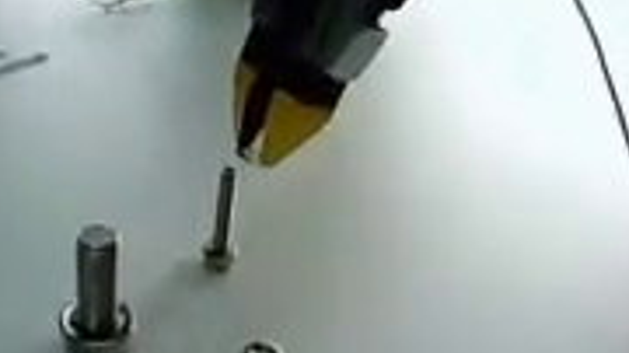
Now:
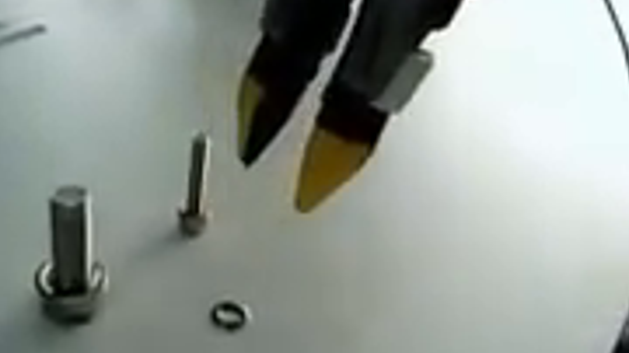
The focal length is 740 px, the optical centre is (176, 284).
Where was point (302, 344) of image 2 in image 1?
out of view
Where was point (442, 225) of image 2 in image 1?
[463, 252]
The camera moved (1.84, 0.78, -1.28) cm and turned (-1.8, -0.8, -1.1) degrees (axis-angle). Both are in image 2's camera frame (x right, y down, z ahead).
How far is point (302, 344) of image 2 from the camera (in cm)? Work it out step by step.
Match in image 1: out of view, so can't triangulate
Depth ≈ 36.5 cm
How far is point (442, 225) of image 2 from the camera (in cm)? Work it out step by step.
Match in image 1: (463, 252)
Lens distortion: too large to triangulate
Depth ≈ 46.2 cm
